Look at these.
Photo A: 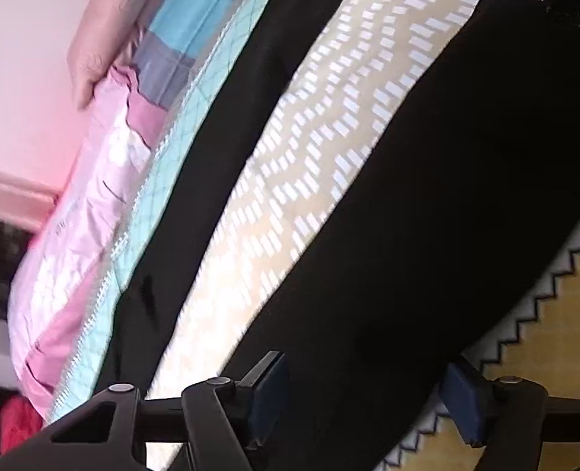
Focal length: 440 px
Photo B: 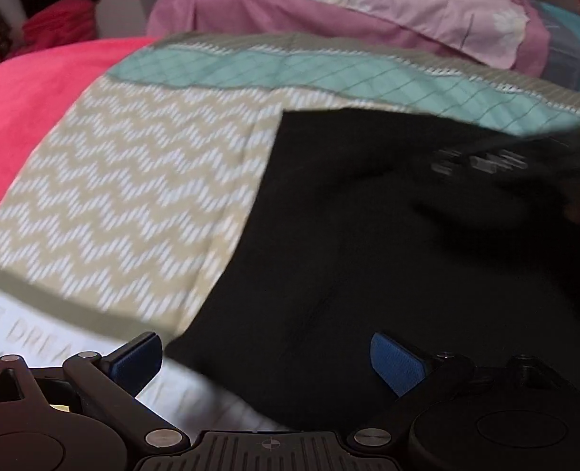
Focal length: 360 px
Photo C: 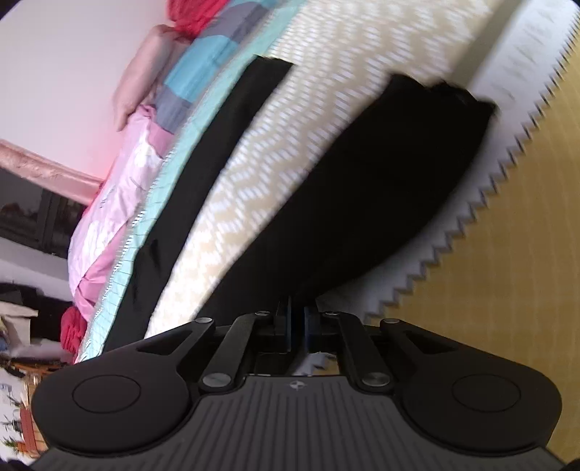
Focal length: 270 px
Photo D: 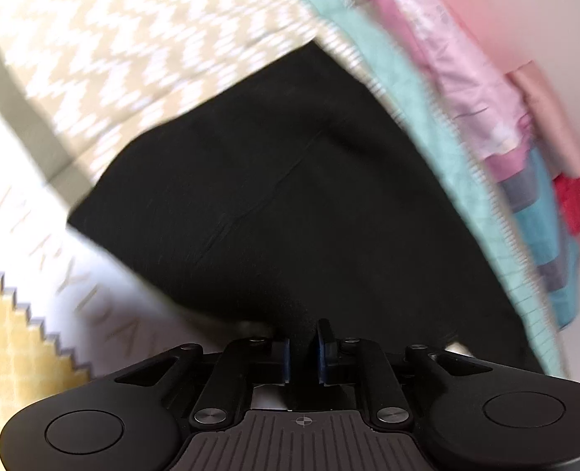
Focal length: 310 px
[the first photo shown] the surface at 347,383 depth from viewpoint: 16.2cm.
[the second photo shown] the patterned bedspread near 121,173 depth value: 30.3cm.
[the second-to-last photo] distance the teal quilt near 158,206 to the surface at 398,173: 38.6cm.
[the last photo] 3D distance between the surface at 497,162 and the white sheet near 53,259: 93.9cm.
